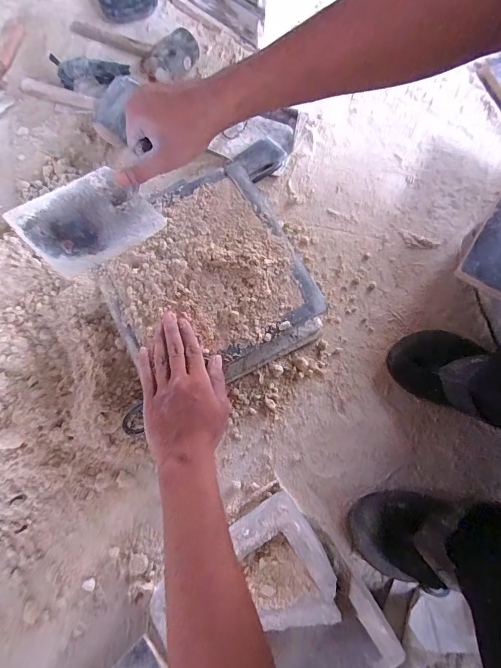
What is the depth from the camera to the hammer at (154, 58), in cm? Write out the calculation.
Edge pixels: (73, 32), (195, 39)
True size across the line of sight ≈ 23.5 cm
Size in the image = √((195 − 73)² + (39 − 32)²) = 122 px
Focal length ≈ 360 px
Depth = focal length × true size ÷ size in the image = 360 × 23.5 ÷ 122 = 69.3 cm
